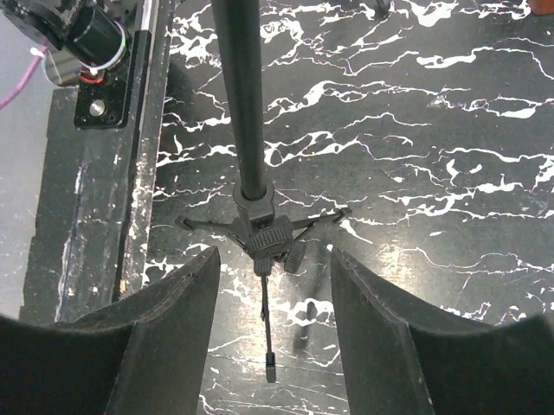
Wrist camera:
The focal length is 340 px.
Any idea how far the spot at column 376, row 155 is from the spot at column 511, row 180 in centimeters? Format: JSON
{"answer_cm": 11.9}
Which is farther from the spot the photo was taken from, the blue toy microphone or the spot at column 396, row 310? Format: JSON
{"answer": null}
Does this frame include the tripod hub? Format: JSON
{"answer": true}
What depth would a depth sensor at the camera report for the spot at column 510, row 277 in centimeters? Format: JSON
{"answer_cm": 28.6}
